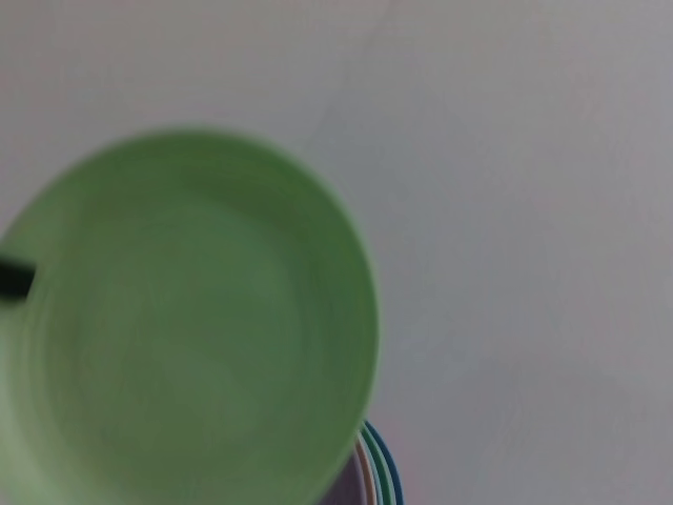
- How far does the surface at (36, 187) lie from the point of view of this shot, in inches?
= 27.5
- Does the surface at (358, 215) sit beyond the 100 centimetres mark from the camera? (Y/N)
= N
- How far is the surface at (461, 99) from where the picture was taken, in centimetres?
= 66.2
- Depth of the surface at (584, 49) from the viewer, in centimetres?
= 64.6
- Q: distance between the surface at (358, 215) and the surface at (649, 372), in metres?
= 0.298
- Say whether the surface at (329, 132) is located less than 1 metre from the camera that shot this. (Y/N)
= Y
